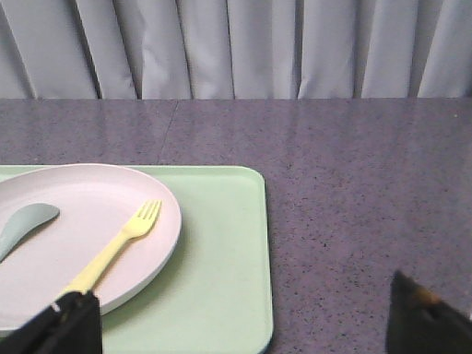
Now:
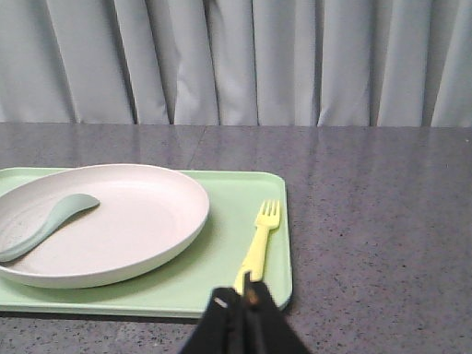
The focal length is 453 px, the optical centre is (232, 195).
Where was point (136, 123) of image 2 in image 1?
[100, 97]
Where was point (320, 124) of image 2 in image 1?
[300, 97]
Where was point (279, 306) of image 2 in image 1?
[260, 351]
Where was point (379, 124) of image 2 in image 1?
[363, 96]
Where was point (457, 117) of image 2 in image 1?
[446, 86]
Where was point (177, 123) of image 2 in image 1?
[145, 97]
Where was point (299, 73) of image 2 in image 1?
[277, 40]
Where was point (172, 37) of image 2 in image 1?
[135, 0]
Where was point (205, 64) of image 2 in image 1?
[173, 32]
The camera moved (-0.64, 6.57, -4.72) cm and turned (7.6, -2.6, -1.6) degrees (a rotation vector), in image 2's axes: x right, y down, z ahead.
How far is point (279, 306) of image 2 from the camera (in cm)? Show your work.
Match in image 1: (260, 351)
Lens distortion: small
Corrected for the turn = (260, 351) rotated by (-7.6, 2.6, 1.6) degrees = (277, 424)
Parallax in y = 424 - 306 = 118 px
Pixels from centre = 424 - 195 = 229 px
Depth = (focal length * move down - pixels from centre * move ahead) / parallax = (453 * 6.57 - 229 * (-4.72)) / 118 = (2976.21 - (-1080.88)) / 118 = 4057.09 / 118 = 34.4 cm
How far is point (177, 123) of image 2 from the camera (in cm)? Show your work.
Match in image 1: (145, 97)
Lens distortion: small
Corrected for the turn = (145, 97) rotated by (-7.6, 2.6, 1.6) degrees = (170, 157)
Parallax in y = 157 - 123 = 34 px
Pixels from centre = 157 - 195 = -38 px
Depth = (focal length * move down - pixels from centre * move ahead) / parallax = (453 * 6.57 - (-38) * (-4.72)) / 34 = (2976.21 - 179.36) / 34 = 2796.85 / 34 = 82.3 cm
